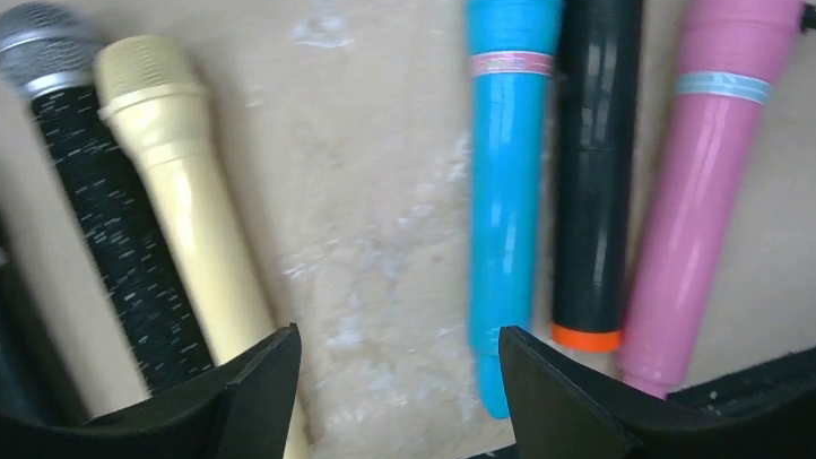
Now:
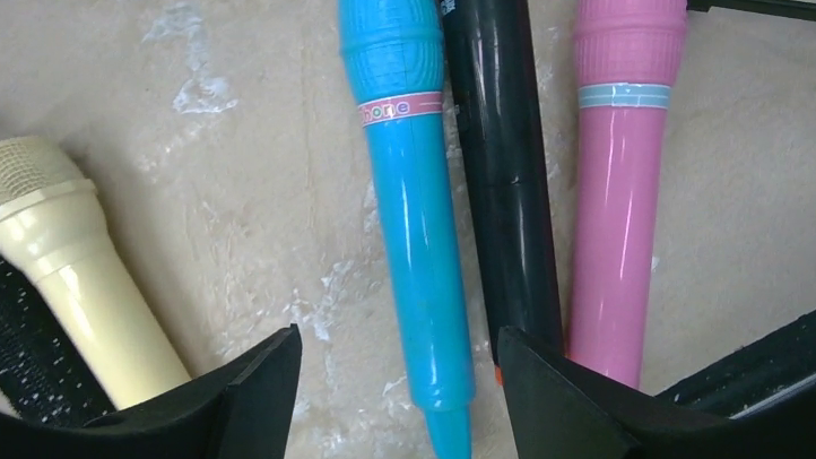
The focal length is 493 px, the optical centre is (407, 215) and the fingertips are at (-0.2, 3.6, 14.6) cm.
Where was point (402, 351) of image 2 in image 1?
[464, 299]
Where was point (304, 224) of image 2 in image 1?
[391, 165]
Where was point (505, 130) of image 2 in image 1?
[605, 101]
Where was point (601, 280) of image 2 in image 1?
[666, 265]
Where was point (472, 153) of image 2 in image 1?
[571, 117]
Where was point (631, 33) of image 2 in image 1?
[743, 27]
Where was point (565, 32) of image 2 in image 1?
[671, 26]
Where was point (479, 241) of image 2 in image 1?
[561, 203]
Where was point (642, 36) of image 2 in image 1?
[754, 32]
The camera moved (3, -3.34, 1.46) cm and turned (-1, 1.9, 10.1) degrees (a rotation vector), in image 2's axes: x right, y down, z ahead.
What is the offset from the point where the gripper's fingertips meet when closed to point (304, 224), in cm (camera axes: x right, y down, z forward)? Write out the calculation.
In image 1: (391, 165)
Lens distortion: small
Without the rotation = (391, 165) rotated by (1, -1.9, -10.1) degrees = (365, 161)
Disparity in y = 161 − 224 = -63 px
Pixels from centre = 161 − 215 = -54 px
Depth = (focal length × move down − pixels from centre × move ahead) ÷ disparity = (493 × (-3.34) − (-54) × 1.46) ÷ (-63) = (-1646.62 − (-78.84)) ÷ (-63) = -1567.78 ÷ (-63) = 24.9 cm
Right of the camera = (x − centre x) × depth ÷ focal length = (304 − 407) × 24.9 ÷ 493 = -5.2 cm
Down from the camera = (y − centre y) × depth ÷ focal length = (224 − 215) × 24.9 ÷ 493 = 0.5 cm
Offset = (right, down, depth) − fingertips = (-5.2, 0.5, 24.9) − (-0.2, 3.6, 14.6) = (-5.0, -3.1, 10.3) cm
Between the fingers? no
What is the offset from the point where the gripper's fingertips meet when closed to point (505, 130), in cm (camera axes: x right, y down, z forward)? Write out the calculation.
In image 1: (605, 101)
Lens distortion: small
Without the rotation = (605, 101) rotated by (1, -1.9, -10.1) degrees = (564, 62)
Disparity in y = 62 − 130 = -68 px
Pixels from centre = 62 − 215 = -153 px
Depth = (focal length × move down − pixels from centre × move ahead) ÷ disparity = (493 × (-3.34) − (-153) × 1.46) ÷ (-68) = (-1646.62 − (-223.38)) ÷ (-68) = -1423.24 ÷ (-68) = 20.9 cm
Right of the camera = (x − centre x) × depth ÷ focal length = (505 − 407) × 20.9 ÷ 493 = 4.2 cm
Down from the camera = (y − centre y) × depth ÷ focal length = (130 − 215) × 20.9 ÷ 493 = -3.6 cm
Offset = (right, down, depth) − fingertips = (4.2, -3.6, 20.9) − (-0.2, 3.6, 14.6) = (4.4, -7.2, 6.3) cm
Between the fingers? no
